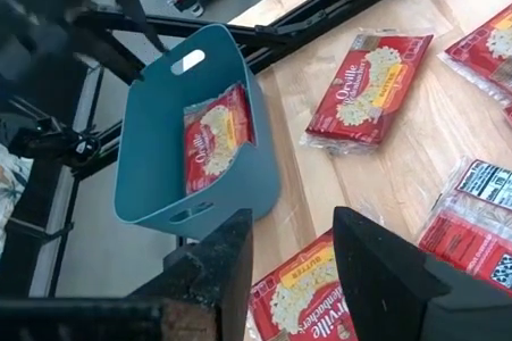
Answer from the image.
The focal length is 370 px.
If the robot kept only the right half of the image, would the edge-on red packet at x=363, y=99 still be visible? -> yes
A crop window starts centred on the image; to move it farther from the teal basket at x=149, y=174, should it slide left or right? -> right
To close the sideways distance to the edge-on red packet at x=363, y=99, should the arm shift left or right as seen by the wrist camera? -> right
